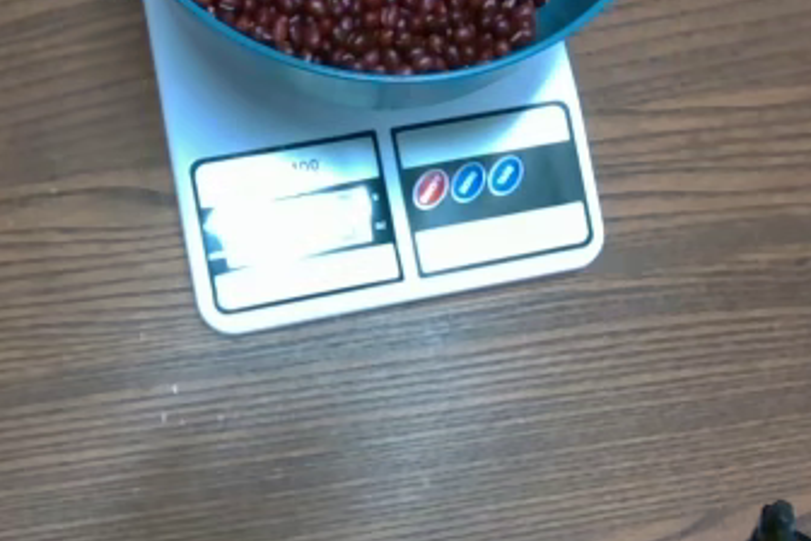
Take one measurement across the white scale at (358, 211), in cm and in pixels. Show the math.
Physical size ≈ 15.2 cm
Opposite edges: (172, 155), (574, 85)
Apparent size = √((574 − 172)² + (155 − 85)²) = 408 px
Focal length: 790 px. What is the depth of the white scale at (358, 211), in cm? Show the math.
Distance from the camera = focal length × physical size / apparent size = 790 × 15.2 / 408 = 29.4 cm
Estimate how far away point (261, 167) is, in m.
0.283
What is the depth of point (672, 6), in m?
0.331
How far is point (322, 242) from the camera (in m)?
0.284
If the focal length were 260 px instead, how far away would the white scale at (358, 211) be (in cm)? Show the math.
Distance from the camera = focal length × physical size / apparent size = 260 × 15.2 / 408 = 9.7 cm
